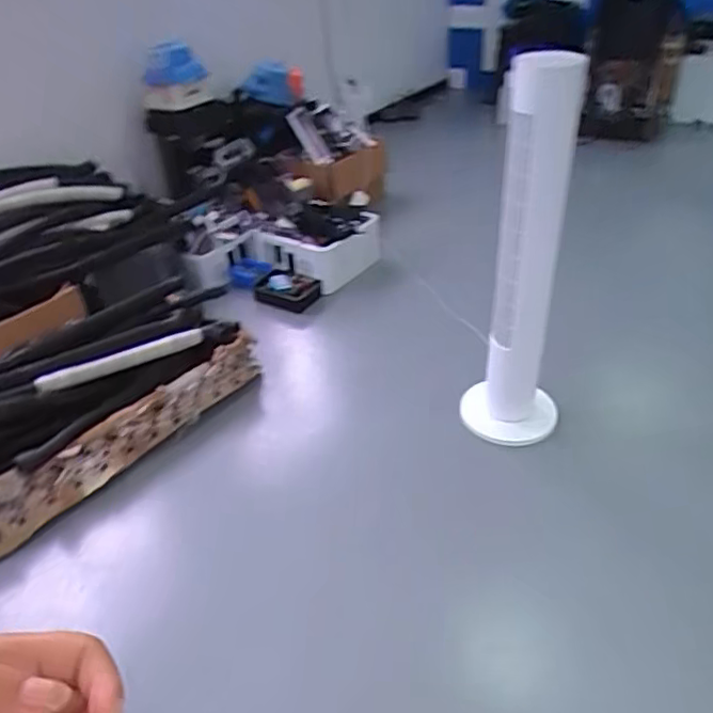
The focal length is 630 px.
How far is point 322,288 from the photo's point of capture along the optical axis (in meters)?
2.730

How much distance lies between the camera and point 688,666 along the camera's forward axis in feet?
5.834

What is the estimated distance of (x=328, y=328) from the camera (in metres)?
2.260

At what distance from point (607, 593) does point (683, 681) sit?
11.75 inches

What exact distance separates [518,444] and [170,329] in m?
1.164

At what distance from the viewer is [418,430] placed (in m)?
1.978

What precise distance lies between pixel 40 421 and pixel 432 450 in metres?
1.140

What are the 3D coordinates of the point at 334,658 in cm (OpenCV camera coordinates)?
(-6.3, 86.9, 180.4)

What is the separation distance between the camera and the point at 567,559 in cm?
187.1

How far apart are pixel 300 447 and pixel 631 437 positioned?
0.999m

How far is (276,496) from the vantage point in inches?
76.68

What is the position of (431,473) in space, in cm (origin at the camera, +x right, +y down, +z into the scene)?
(23.4, 36.3, 194.4)

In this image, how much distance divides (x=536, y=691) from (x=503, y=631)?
17.6 cm

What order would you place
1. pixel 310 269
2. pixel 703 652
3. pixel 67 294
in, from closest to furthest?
pixel 703 652 → pixel 67 294 → pixel 310 269

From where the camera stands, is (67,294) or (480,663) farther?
(67,294)

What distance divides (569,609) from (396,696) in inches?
22.00

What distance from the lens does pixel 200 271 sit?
2881 mm

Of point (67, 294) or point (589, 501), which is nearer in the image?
point (589, 501)

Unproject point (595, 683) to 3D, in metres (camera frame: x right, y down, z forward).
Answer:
(0.675, 0.926, 1.771)

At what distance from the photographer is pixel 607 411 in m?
1.852

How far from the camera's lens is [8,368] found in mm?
1769

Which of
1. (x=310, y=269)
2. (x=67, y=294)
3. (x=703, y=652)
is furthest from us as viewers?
(x=310, y=269)

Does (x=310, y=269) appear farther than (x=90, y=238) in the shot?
Yes
